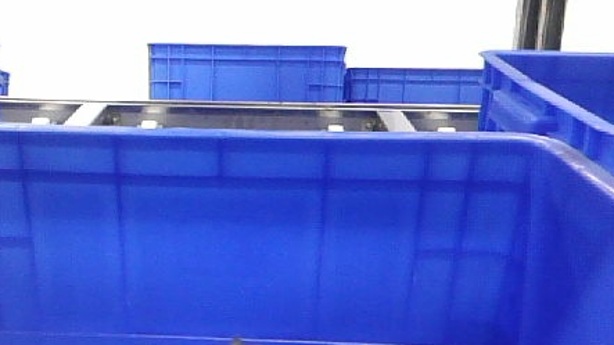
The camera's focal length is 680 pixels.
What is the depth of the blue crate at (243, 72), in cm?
149.7
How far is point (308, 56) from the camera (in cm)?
149.3
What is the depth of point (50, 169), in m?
0.461
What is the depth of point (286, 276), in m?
0.484
